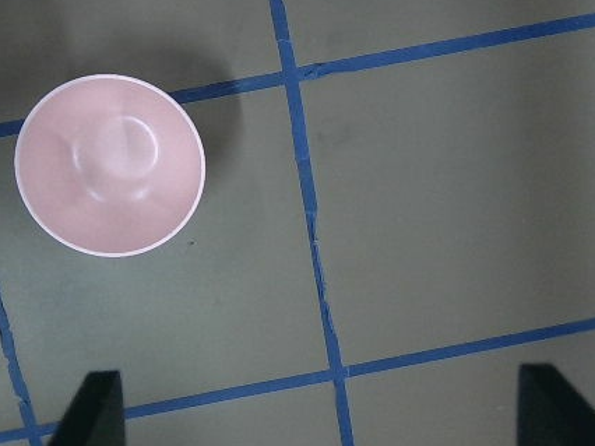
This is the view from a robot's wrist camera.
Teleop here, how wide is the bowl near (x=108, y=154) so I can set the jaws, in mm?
Just about 119 millimetres.
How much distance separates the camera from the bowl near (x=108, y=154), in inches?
The bowl near (x=108, y=154) sits about 18.1 inches away.
